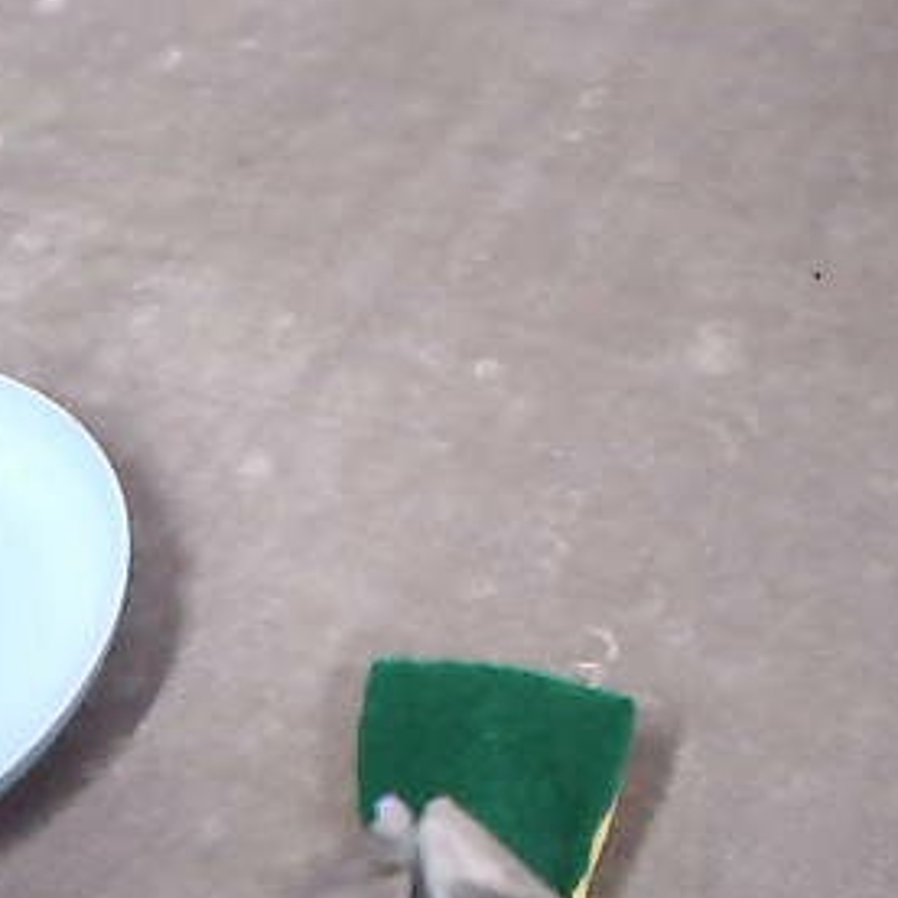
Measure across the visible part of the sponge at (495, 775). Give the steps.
Physical size: about 6.3 cm
Opposite edges: (360, 742), (616, 806)
Size in the image = sqrt((616 - 360)^2 + (806 - 742)^2) = 264 px
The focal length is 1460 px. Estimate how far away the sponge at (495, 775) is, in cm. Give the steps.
Distance from the camera = focal length * physical size / size in the image = 1460 * 6.3 / 264 = 34.8 cm
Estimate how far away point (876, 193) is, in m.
0.533
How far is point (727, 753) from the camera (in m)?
0.380
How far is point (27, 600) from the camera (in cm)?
42.0
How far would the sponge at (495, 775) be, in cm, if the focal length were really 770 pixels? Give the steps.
Distance from the camera = focal length * physical size / size in the image = 770 * 6.3 / 264 = 18.4 cm
